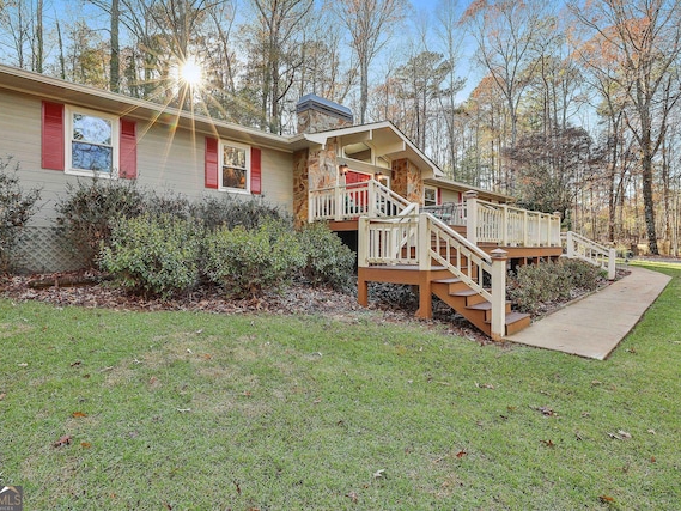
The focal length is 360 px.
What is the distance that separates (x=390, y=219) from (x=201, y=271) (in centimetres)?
335

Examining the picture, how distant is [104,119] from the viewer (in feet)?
24.6

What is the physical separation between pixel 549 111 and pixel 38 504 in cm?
2942

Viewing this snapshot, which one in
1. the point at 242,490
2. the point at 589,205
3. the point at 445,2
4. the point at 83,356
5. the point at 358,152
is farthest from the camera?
the point at 589,205

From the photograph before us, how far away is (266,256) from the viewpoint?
557 centimetres

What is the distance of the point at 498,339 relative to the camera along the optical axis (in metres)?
4.97

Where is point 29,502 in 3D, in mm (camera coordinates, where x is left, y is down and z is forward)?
(1553, 1229, 1752)

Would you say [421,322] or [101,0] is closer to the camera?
[421,322]

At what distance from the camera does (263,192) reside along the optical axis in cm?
1013

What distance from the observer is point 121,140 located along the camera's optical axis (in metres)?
7.68

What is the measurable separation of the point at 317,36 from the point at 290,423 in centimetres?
2040

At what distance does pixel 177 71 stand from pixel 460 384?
16.3 m

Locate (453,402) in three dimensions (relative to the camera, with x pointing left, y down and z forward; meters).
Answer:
(-0.94, 1.24, 3.08)

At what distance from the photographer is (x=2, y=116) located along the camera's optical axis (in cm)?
632

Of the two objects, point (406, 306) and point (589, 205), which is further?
point (589, 205)

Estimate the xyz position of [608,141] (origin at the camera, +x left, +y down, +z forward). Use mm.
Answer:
(-14473, -6147, 20067)

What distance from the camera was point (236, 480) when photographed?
199 cm

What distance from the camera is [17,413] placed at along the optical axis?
238 centimetres

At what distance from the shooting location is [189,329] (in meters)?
4.25

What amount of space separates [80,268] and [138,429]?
5885 millimetres

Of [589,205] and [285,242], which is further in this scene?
[589,205]

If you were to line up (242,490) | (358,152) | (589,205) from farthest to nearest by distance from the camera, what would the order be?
(589,205), (358,152), (242,490)

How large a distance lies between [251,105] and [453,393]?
17075 mm
